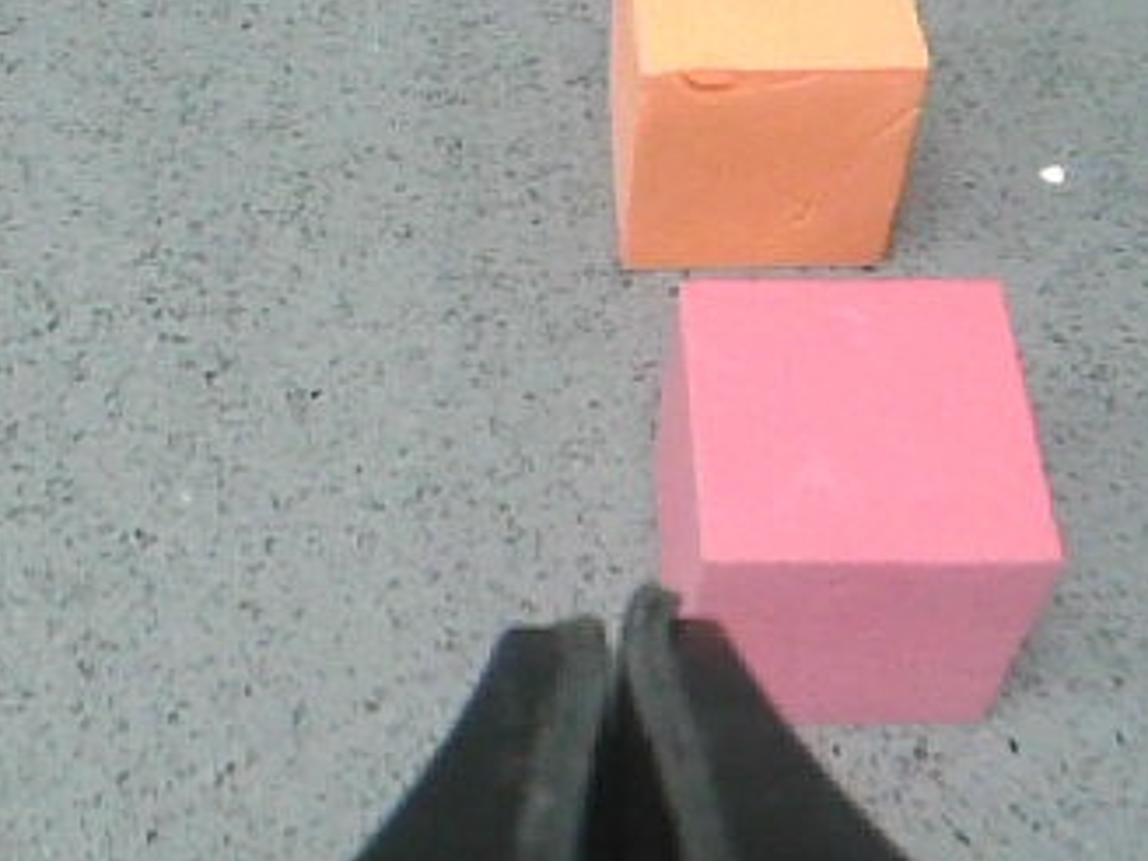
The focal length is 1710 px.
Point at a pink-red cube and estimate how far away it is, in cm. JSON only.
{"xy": [859, 512], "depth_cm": 27.8}
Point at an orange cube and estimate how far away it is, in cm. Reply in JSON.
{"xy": [771, 64], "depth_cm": 34.1}
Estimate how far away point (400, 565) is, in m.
0.336
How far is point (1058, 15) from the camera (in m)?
0.446
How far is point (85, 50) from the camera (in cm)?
42.2
